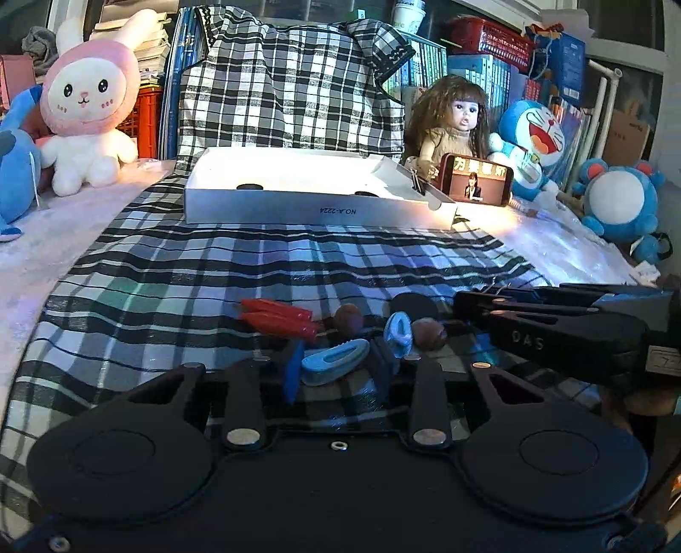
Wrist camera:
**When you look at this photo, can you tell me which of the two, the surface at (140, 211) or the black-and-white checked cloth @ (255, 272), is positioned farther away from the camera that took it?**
The surface at (140, 211)

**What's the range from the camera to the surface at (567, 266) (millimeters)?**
347 mm

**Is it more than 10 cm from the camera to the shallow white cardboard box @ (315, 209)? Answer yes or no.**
Yes

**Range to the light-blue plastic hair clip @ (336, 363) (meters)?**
0.153 m

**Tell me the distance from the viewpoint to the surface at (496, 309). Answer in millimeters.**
161 mm

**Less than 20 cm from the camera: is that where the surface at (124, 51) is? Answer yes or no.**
No

